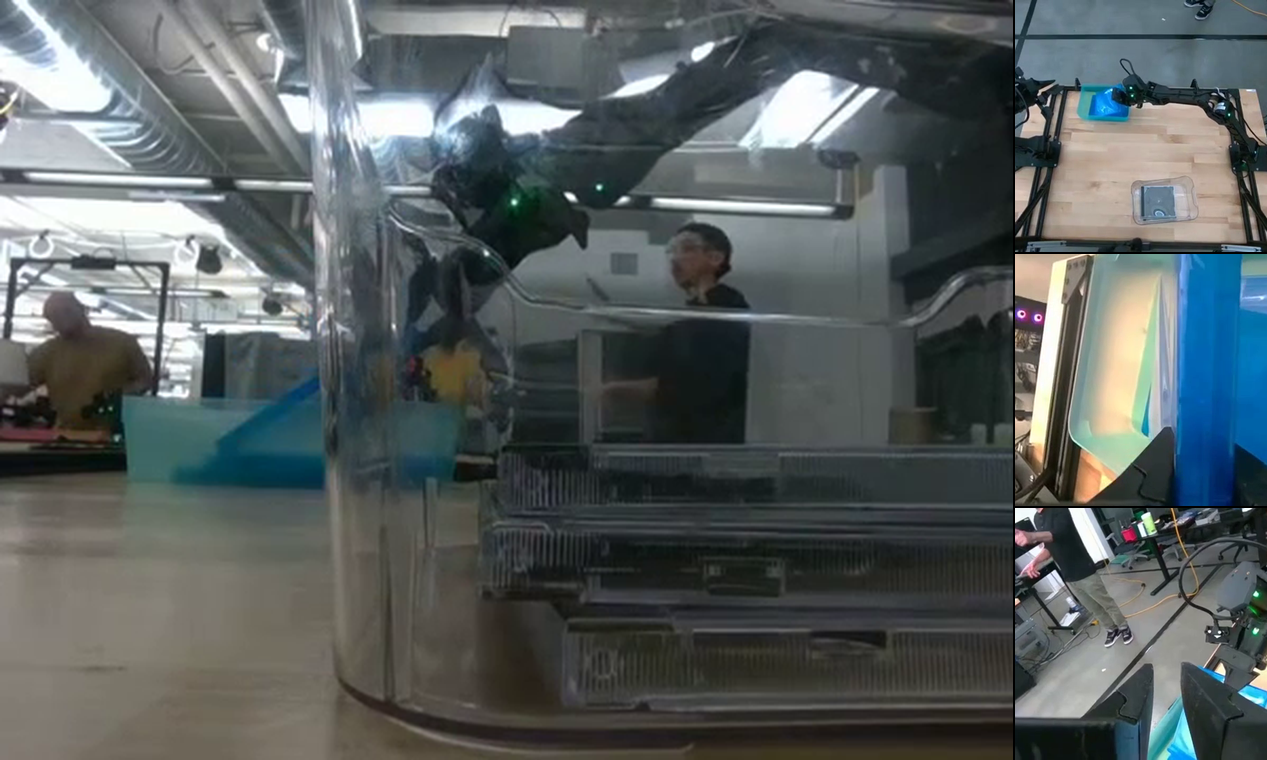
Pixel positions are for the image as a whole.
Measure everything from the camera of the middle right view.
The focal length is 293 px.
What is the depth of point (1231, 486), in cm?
6.9
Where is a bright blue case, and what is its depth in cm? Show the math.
Position in the image: (1207, 385)
Endpoints: (1177, 392), (1232, 393)
Apparent size = √((1232 − 1177)² + (393 − 392)²) = 55 px
Actual size ≈ 1.3 cm
Depth = focal length × actual size ÷ apparent size = 293 × 1.3 ÷ 55 = 6.9 cm
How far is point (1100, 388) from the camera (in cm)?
29.7
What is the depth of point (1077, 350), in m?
0.386
